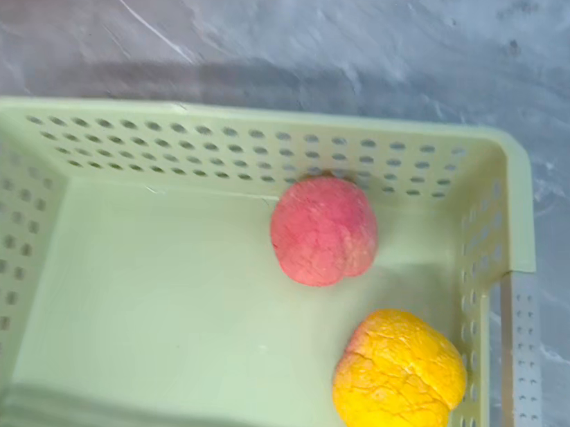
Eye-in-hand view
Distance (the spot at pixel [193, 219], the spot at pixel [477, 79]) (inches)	9
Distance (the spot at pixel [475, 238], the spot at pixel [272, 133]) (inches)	5
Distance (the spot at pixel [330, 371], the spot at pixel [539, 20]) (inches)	11
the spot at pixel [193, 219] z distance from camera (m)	0.31
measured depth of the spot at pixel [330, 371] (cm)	27
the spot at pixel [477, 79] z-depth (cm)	33
